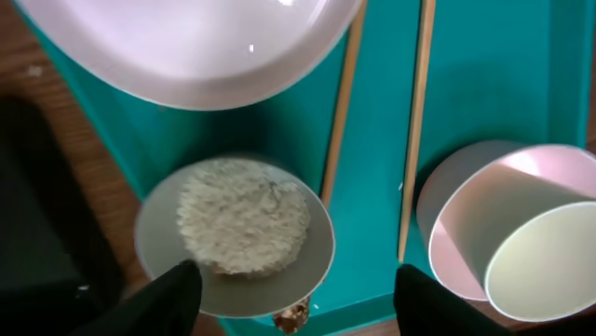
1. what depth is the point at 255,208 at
About 21.8 centimeters.
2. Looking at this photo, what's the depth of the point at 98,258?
About 21.6 centimeters.
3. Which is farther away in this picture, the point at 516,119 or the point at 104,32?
The point at 516,119.
